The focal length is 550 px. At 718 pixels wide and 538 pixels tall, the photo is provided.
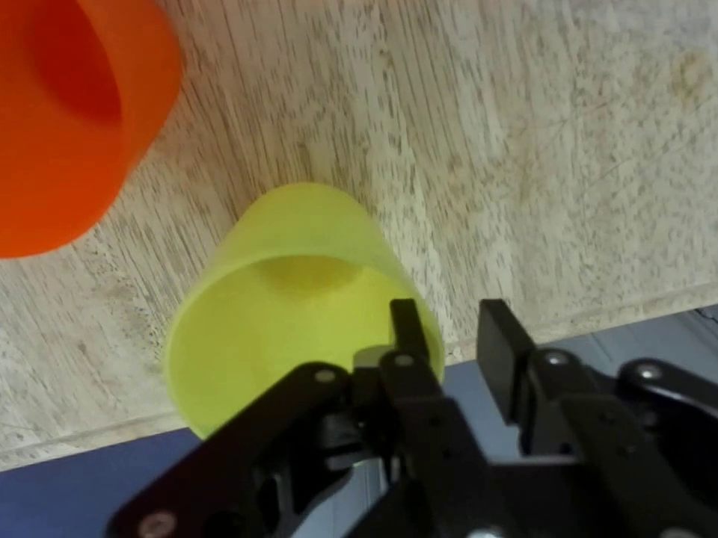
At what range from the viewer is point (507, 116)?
7.96 inches

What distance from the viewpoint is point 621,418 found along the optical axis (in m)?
0.099

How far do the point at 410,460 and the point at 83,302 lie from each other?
19.4 centimetres

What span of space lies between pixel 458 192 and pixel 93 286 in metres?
0.157

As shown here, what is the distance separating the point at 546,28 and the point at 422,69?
4.4 centimetres

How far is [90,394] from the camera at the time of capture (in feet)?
0.839

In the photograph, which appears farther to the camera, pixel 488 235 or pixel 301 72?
pixel 488 235

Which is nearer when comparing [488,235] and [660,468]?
[660,468]

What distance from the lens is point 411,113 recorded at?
0.660 ft

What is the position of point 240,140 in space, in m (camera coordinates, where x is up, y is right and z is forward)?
(0.048, -0.044, 0.204)

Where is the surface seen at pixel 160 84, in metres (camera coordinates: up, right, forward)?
(0.053, -0.057, 0.156)

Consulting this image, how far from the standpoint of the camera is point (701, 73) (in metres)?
0.197

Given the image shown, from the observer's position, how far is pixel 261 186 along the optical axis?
212mm

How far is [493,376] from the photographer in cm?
15.4

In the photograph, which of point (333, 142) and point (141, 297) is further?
point (141, 297)

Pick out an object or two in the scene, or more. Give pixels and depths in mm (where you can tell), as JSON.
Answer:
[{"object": "yellow cup", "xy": [287, 320]}, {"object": "orange cup", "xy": [1, 149], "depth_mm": 160}]

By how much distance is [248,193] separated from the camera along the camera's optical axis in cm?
21.3

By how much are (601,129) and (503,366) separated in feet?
0.365
